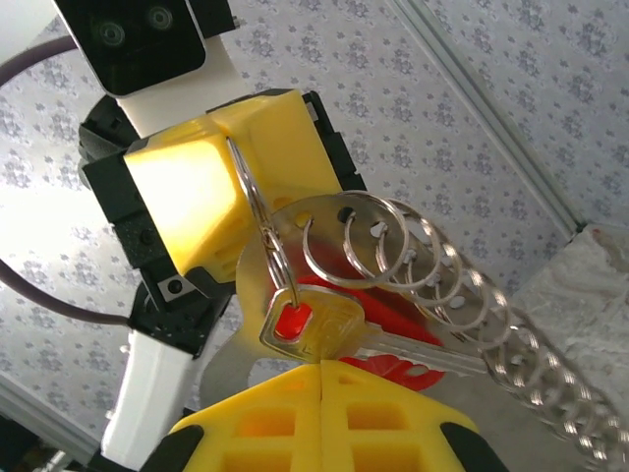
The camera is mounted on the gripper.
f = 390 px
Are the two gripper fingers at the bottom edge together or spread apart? The two fingers are together, with their tips meeting.
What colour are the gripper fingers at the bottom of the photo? The gripper fingers are yellow with black parts.
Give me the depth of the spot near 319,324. I'd say 8.9 cm.
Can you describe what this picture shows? A bunch of metal rings and a key hangs in front of a yellow gripper, with a yellow, black and white robot arm behind it and a patterned surface in the background.
